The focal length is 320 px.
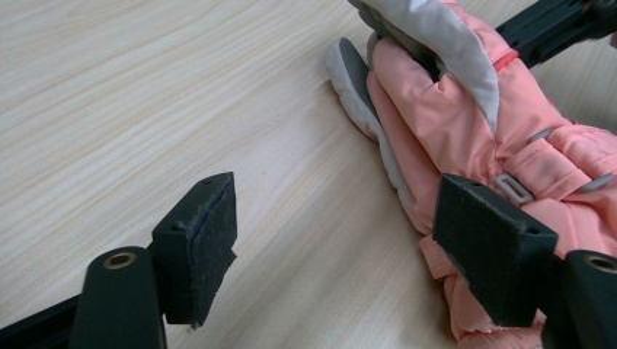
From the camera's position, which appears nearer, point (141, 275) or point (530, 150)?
point (141, 275)

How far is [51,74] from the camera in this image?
196 mm

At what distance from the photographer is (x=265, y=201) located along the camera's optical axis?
0.181 meters

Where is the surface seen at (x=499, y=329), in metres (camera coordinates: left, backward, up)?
(-0.077, -0.126, -0.062)

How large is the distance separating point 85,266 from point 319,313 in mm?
117

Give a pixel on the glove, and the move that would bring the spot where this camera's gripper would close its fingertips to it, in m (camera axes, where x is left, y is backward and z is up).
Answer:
(466, 124), offset (-0.059, -0.023, 0.029)

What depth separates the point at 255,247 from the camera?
0.554 feet

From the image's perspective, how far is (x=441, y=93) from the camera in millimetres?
143

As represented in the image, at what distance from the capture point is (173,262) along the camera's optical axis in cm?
6.9

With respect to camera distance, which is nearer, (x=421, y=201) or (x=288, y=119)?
(x=421, y=201)

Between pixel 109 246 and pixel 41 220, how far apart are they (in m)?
0.037

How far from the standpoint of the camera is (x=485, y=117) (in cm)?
12.9

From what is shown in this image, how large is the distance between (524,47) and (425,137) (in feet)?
0.205

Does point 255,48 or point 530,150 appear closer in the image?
point 530,150

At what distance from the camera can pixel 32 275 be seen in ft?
0.479

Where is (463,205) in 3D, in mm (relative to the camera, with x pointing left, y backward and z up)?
(-43, -88, -9)

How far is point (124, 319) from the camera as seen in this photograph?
0.052m

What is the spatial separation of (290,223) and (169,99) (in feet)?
0.366
